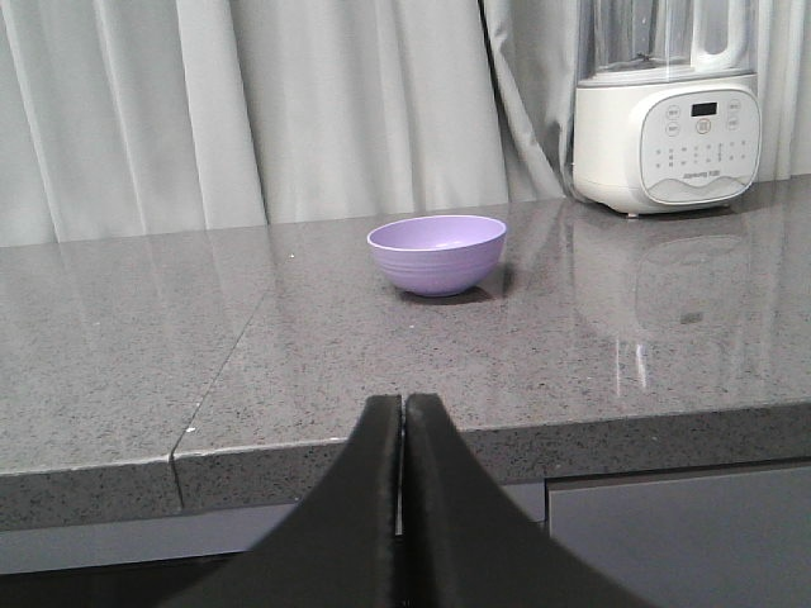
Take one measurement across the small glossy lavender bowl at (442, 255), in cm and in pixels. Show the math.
True size ≈ 11.7 cm
Endpoints: (373, 255), (499, 255)
Size in pixels = 499 - 373 = 126 px
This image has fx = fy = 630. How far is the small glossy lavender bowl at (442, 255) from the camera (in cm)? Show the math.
Depth = focal length × true size / size in pixels = 630 × 11.7 / 126 = 58.5 cm
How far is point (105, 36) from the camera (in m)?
0.896
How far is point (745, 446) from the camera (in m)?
0.395
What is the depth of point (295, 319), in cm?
58.8
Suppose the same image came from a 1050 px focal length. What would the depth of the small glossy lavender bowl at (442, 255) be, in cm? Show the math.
Depth = focal length × true size / size in pixels = 1050 × 11.7 / 126 = 97.5 cm
